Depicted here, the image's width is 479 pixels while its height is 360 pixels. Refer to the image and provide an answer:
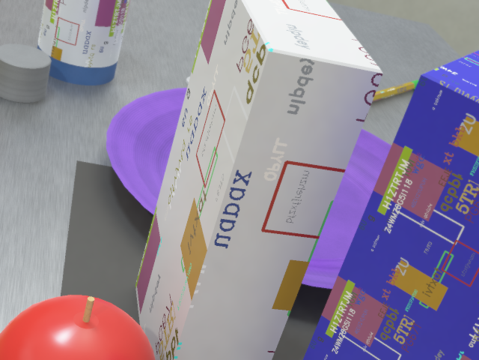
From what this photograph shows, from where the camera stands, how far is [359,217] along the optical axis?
534mm

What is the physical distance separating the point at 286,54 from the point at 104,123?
1.065 feet

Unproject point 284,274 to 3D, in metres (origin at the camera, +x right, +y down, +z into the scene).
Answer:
(0.017, 0.036, 0.302)

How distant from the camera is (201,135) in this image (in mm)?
321

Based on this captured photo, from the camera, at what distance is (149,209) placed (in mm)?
439

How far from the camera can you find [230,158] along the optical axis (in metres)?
0.277

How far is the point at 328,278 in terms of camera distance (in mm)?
438

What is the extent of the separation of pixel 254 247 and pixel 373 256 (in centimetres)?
4.9

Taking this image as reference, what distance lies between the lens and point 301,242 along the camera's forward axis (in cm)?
29.6

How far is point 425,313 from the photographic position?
0.845ft

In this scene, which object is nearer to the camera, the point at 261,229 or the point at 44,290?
the point at 261,229

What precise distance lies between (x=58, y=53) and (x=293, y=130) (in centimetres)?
36.3

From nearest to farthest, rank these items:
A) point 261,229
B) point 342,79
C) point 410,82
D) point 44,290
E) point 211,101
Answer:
point 342,79 → point 261,229 → point 211,101 → point 44,290 → point 410,82

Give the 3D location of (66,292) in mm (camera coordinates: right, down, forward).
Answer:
(-86, 55, 395)

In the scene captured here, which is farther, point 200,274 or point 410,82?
point 410,82

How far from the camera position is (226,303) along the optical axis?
0.305 metres

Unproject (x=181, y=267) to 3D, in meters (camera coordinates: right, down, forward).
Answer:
(-0.023, 0.035, 0.323)

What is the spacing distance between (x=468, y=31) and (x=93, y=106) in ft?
9.495

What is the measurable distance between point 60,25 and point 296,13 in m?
0.329

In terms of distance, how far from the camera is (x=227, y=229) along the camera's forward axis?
11.27 inches

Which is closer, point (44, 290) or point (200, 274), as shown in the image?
point (200, 274)

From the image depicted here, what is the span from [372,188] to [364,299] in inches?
12.04

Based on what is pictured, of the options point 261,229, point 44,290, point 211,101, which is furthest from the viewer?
point 44,290
